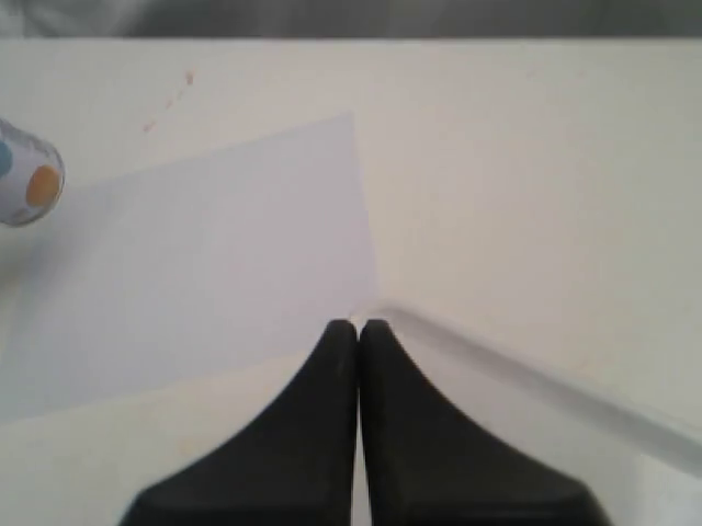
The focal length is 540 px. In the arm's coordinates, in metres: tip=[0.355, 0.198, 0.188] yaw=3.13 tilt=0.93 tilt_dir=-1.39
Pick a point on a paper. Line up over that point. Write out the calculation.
Paper: pixel (195, 267)
Spot straight below the gripper: (434, 500)
Gap right in the image ≈ -0.169 m
Gap up in the image ≈ 0.161 m
Image right, in the arm's axes = (cos(yaw), sin(yaw)) = (cos(3.13), sin(3.13)) = (-1.000, 0.012)
Image up, in the arm's axes = (-sin(yaw), cos(yaw)) = (-0.012, -1.000)
Move = gap right · image right + gap up · image up = -0.169 · (-1.000, 0.012) + 0.161 · (-0.012, -1.000) = (0.167, -0.163) m
Target = tip + move = (0.355, 0.198) + (0.167, -0.163) = (0.522, 0.035) m
Distance to move = √(0.167² + (-0.163)²) = 0.233 m
Lined up before moving (within 0.02 m)? 0.233 ≥ 0.02, so no
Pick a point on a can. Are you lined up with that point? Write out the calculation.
Can: pixel (33, 174)
Spot straight below the gripper: (434, 500)
Gap right in the image ≈ -0.230 m
Gap up in the image ≈ 0.178 m
Image right, in the arm's axes = (cos(yaw), sin(yaw)) = (cos(3.13), sin(3.13)) = (-1.000, 0.012)
Image up, in the arm's axes = (-sin(yaw), cos(yaw)) = (-0.012, -1.000)
Move = gap right · image right + gap up · image up = -0.230 · (-1.000, 0.012) + 0.178 · (-0.012, -1.000) = (0.228, -0.181) m
Target = tip + move = (0.355, 0.198) + (0.228, -0.181) = (0.583, 0.017) m
Distance to move = √(0.228² + (-0.181)²) = 0.291 m
Lined up (within 0.02 m)? 0.291 ≥ 0.02, so no
